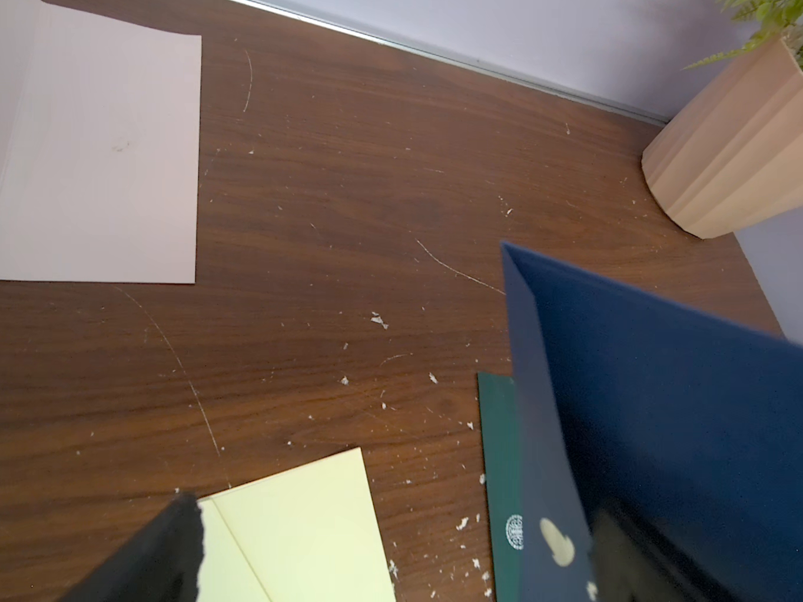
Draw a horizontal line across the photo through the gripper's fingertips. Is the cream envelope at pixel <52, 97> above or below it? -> Above.
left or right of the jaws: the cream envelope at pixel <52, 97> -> Left.
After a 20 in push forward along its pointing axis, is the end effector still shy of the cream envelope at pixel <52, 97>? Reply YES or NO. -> NO.
